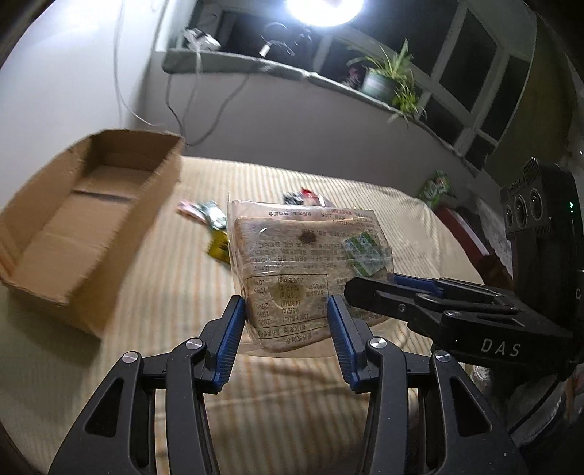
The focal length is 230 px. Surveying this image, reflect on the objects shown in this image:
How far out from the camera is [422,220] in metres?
0.45

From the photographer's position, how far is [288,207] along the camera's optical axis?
0.14 metres

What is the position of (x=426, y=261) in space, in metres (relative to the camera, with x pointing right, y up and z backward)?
(0.241, -0.031, -0.334)

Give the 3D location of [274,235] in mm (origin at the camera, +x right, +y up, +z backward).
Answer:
(-7, 5, -130)

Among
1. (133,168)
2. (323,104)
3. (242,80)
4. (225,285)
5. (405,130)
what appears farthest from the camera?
(405,130)

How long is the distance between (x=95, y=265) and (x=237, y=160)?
662mm

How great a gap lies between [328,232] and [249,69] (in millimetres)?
605

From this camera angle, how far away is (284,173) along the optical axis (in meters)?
0.39

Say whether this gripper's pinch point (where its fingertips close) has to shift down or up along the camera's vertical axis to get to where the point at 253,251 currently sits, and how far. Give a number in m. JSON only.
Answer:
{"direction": "up", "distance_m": 0.030}

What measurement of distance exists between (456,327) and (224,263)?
0.650ft

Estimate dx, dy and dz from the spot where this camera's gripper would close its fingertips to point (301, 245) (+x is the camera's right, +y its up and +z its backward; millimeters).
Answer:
(8, 33, -3)

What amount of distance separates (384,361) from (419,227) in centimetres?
44.0

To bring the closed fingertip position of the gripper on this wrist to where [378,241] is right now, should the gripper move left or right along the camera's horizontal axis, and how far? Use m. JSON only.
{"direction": "right", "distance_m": 0.067}

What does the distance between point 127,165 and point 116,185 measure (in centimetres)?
5.3

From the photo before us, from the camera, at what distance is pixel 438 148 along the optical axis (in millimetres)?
766

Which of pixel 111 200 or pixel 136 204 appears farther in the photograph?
pixel 111 200

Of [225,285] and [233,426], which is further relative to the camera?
[225,285]

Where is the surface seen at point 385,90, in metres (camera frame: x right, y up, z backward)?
(0.348, 0.544, -0.608)

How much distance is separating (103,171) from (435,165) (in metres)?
1.16

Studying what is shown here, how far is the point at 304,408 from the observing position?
13.7 cm

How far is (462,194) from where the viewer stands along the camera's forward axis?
3.096ft

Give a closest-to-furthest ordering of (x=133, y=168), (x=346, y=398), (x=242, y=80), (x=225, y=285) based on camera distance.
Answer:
(x=346, y=398), (x=225, y=285), (x=133, y=168), (x=242, y=80)

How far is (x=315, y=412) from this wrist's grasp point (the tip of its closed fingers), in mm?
97

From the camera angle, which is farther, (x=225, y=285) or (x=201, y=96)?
(x=201, y=96)

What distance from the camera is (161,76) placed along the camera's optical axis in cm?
43.5

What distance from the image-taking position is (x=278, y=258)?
12.4cm

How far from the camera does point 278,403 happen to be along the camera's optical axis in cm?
13.5
